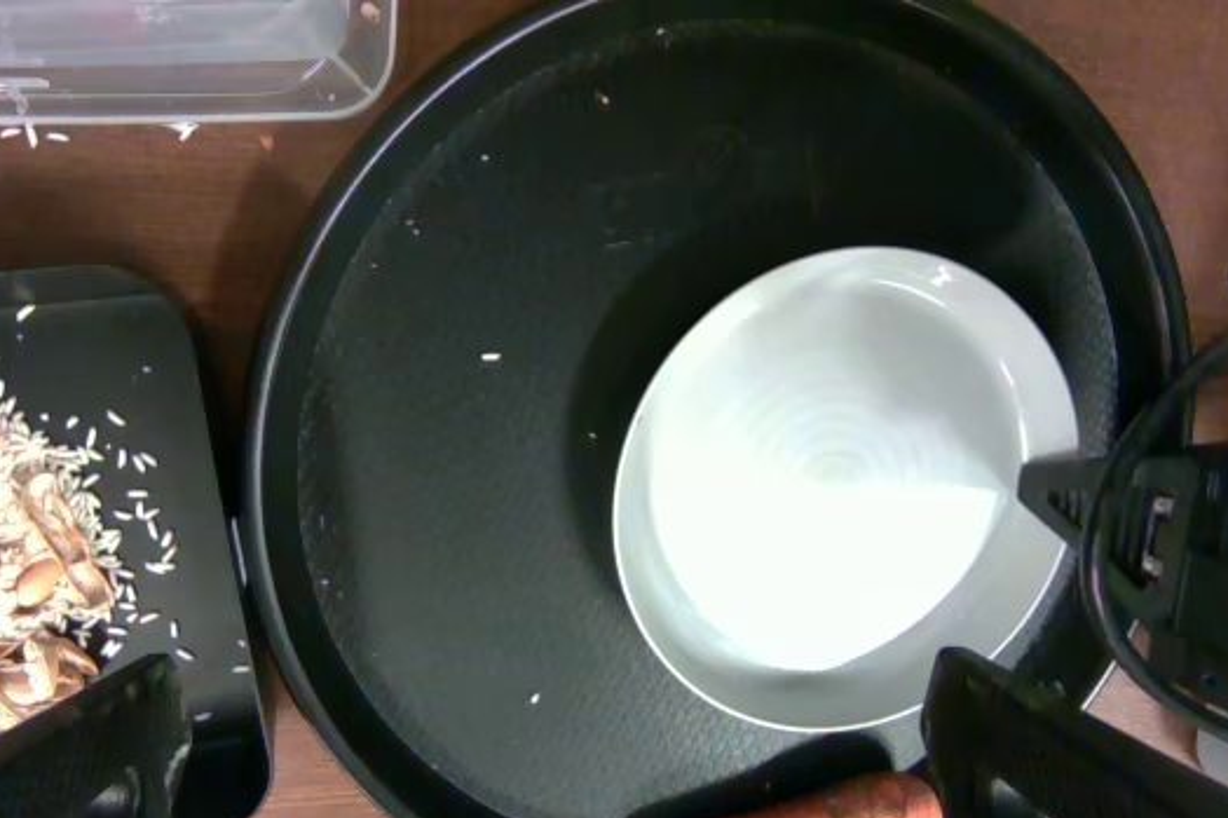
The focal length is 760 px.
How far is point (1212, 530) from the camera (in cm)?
21.7
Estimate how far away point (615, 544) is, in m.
0.28
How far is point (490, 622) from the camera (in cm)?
28.6
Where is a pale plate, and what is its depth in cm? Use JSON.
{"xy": [842, 495], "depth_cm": 30.1}
